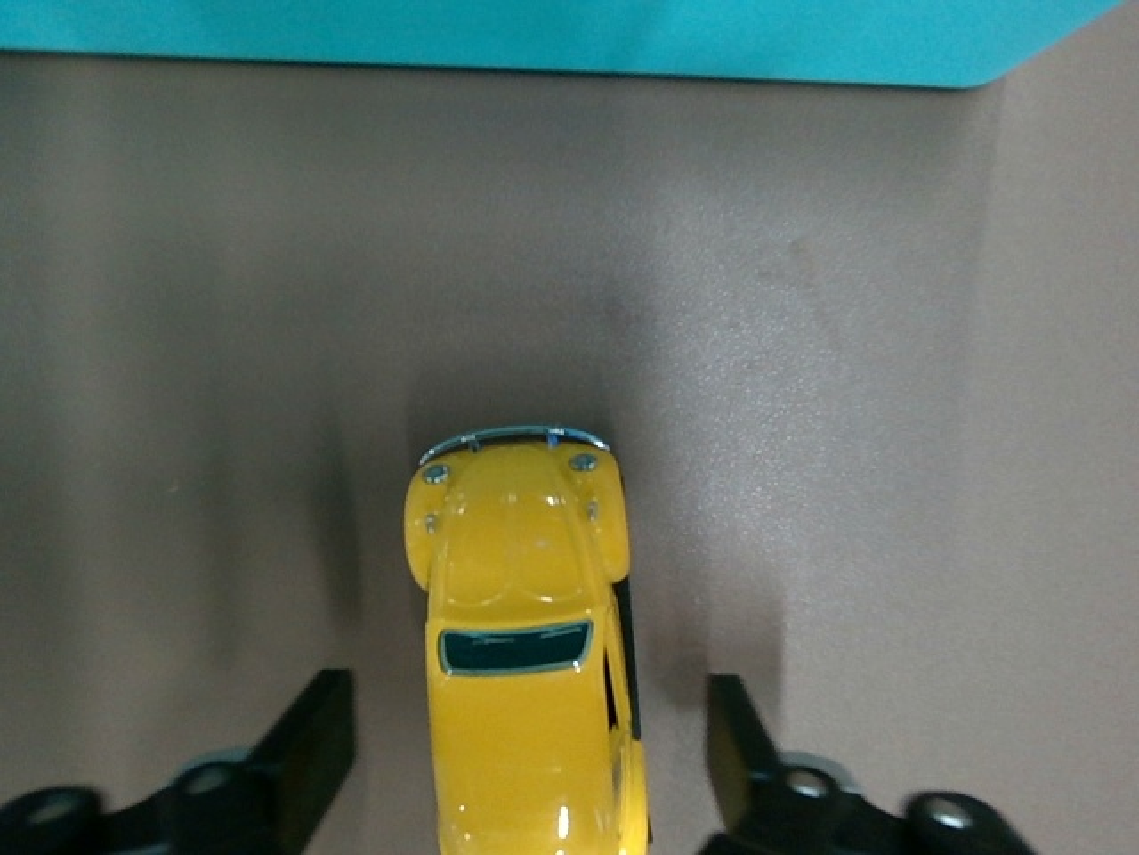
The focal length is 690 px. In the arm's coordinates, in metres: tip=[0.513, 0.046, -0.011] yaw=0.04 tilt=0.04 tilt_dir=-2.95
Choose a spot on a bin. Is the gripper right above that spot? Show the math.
Bin: at (534, 36)
Spot straight below the gripper: (531, 696)
Offset right in the image ≈ 0.006 m
Offset up in the image ≈ 0.143 m
Image right, in the arm's axes = (cos(yaw), sin(yaw)) = (cos(0.04), sin(0.04)) = (0.999, 0.040)
Image up, in the arm's axes = (-sin(yaw), cos(yaw)) = (-0.040, 0.999)
Move = offset right × image right + offset up × image up = 0.006 × (0.999, 0.040) + 0.143 × (-0.040, 0.999) = (0.000, 0.143) m
Goal = tip + move = (0.513, 0.046) + (0.000, 0.143) = (0.513, 0.189) m
Distance to move = √(0.000² + 0.143²) = 0.143 m
Lined up (within 0.02 m)? 0.143 ≥ 0.02, so no
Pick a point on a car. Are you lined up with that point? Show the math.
Car: at (520, 606)
Spot straight below the gripper: (531, 696)
Offset right in the image ≈ 0.001 m
Offset up in the image ≈ 0.031 m
Image right, in the arm's axes = (cos(yaw), sin(yaw)) = (cos(0.04), sin(0.04)) = (0.999, 0.040)
Image up, in the arm's axes = (-sin(yaw), cos(yaw)) = (-0.040, 0.999)
Move = offset right × image right + offset up × image up = 0.001 × (0.999, 0.040) + 0.031 × (-0.040, 0.999) = (0.000, 0.031) m
Goal = tip + move = (0.513, 0.046) + (0.000, 0.031) = (0.513, 0.077) m
Distance to move = √(0.000² + 0.031²) = 0.031 m
Lined up (within 0.02 m)? 0.031 ≥ 0.02, so no
